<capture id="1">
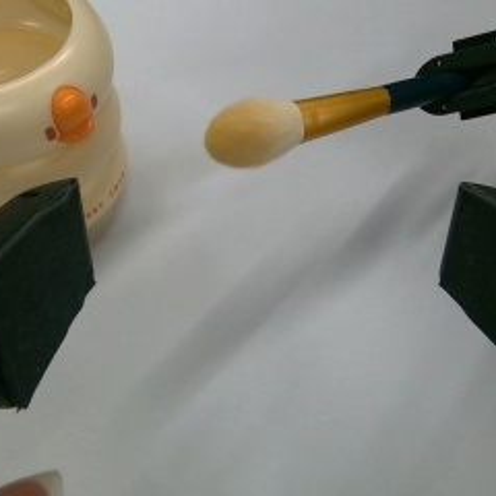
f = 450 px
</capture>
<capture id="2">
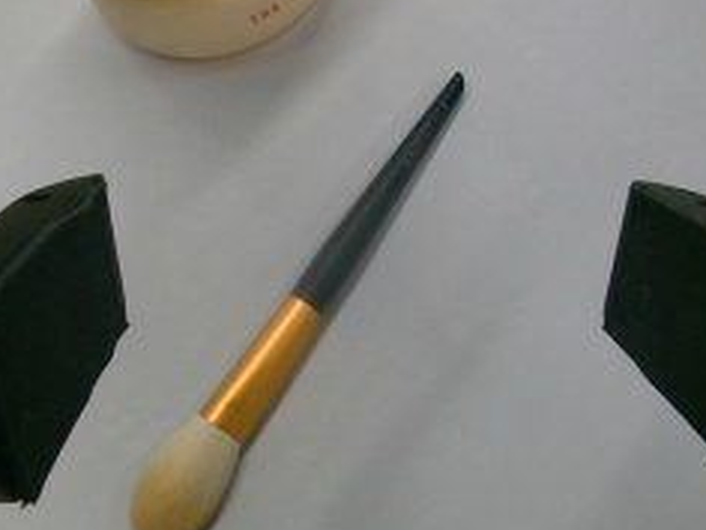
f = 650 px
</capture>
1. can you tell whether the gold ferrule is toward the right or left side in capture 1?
right
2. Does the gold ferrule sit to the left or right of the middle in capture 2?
left
